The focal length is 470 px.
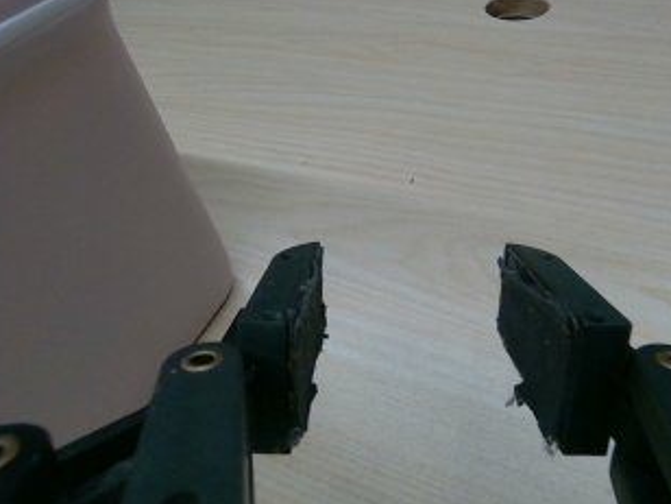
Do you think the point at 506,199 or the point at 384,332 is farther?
the point at 506,199

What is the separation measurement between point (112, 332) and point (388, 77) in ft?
0.799

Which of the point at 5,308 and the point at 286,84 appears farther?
the point at 286,84

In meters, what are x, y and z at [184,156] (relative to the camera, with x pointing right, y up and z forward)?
(-0.092, 0.059, 0.297)

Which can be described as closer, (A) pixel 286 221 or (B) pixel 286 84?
(A) pixel 286 221

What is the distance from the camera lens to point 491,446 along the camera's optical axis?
154 mm

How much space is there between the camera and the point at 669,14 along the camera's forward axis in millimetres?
322

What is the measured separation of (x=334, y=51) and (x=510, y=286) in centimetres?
31.1

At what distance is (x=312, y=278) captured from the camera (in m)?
0.091

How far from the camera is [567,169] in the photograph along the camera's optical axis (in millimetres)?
234

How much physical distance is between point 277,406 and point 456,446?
10.2cm

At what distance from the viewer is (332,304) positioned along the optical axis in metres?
0.204

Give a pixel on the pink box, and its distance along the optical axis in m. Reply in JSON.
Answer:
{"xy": [42, 228], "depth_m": 0.127}

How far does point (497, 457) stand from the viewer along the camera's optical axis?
0.152m

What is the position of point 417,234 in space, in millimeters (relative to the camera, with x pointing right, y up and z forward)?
(39, 8, 223)

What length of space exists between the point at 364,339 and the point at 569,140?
0.162 m

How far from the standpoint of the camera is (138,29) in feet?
1.468

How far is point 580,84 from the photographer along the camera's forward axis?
282 millimetres
